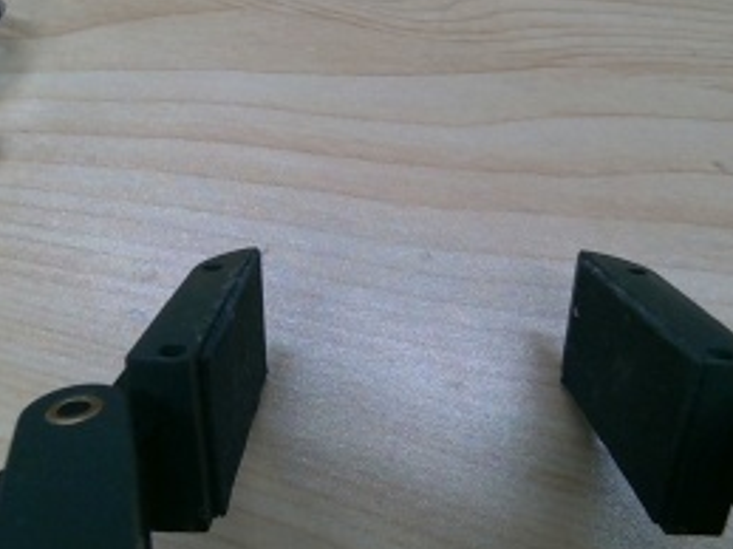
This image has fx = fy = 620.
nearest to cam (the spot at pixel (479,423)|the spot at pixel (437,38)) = The spot at pixel (479,423)
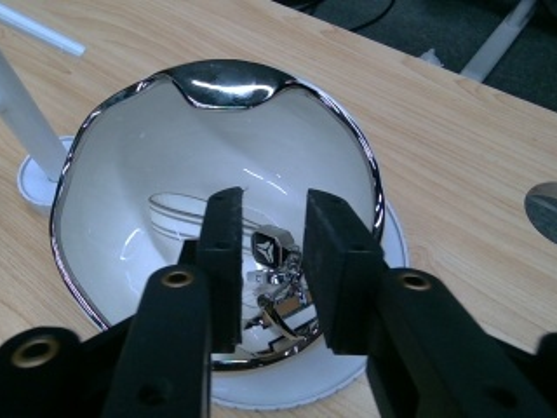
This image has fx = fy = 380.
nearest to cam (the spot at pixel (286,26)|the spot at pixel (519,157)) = The spot at pixel (519,157)
